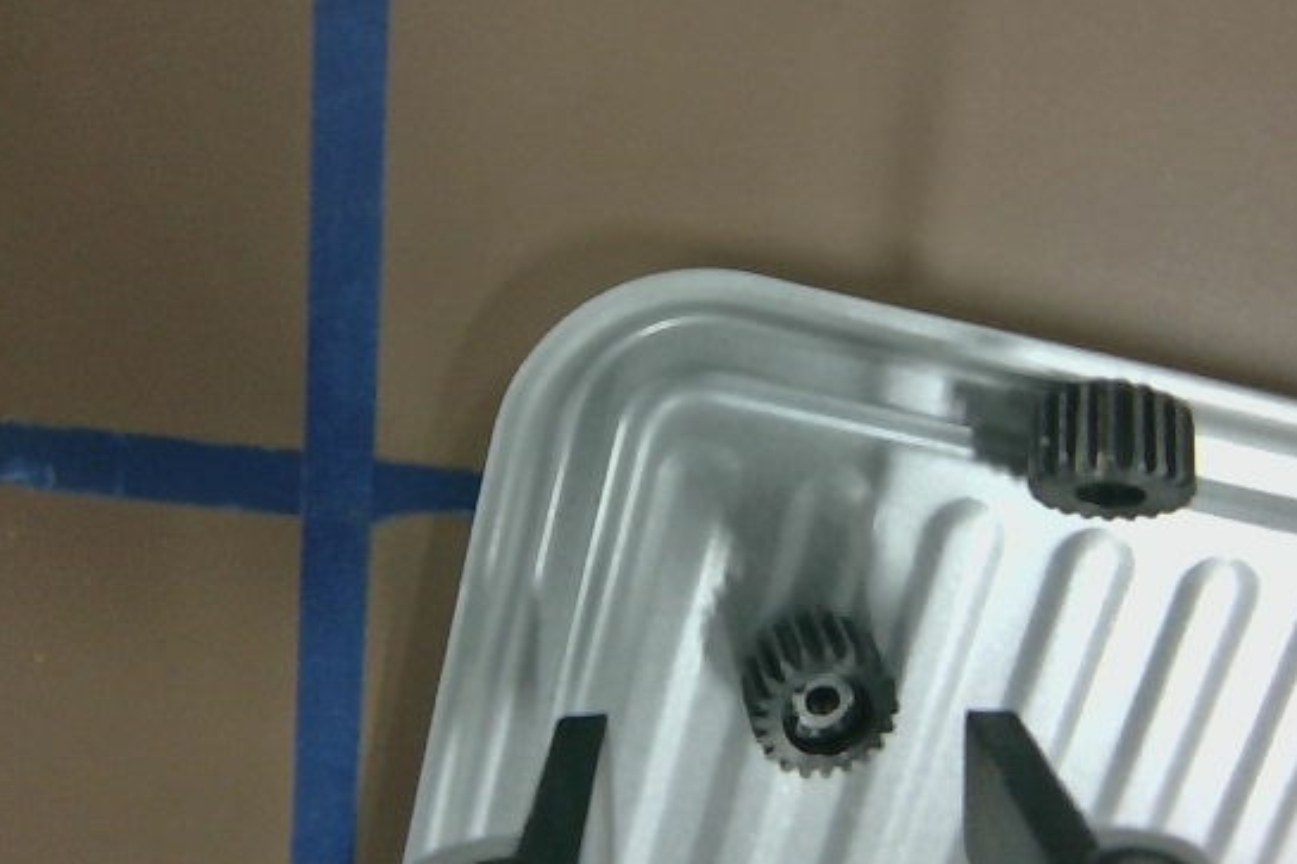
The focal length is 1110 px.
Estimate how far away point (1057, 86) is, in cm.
15.2
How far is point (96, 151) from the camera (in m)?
0.149
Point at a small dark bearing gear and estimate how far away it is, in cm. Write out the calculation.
Location: (819, 686)
Edge pixels: (781, 622), (851, 763)
Size in pixels = √((851 - 781)² + (763 - 622)²) = 157 px
Actual size ≈ 2.2 cm
Distance from the camera = focal length × actual size / size in pixels = 1110 × 2.2 / 157 = 15.6 cm
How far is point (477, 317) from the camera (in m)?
0.156
